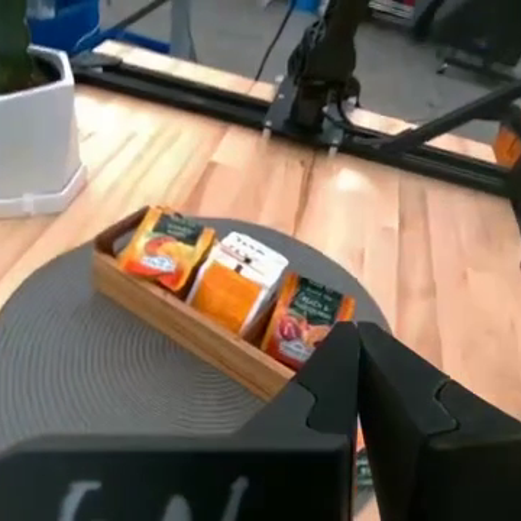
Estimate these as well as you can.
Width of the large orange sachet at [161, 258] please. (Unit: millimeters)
~65 mm
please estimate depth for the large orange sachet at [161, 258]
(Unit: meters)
~0.421 m
